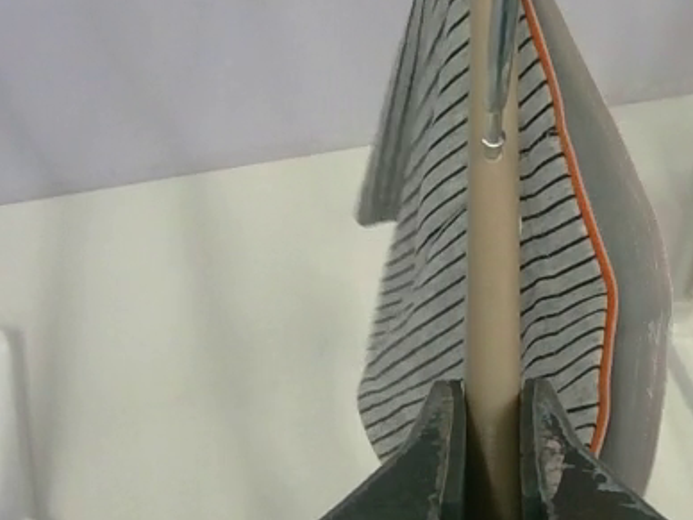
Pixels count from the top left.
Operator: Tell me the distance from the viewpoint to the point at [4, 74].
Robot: 64.9 cm
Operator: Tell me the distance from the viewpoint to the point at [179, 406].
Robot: 59.4 cm
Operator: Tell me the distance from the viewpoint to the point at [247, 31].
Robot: 64.3 cm
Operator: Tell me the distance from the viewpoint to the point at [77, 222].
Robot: 72.1 cm
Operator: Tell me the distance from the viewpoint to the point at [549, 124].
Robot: 16.1 cm
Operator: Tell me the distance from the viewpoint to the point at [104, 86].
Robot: 66.7 cm
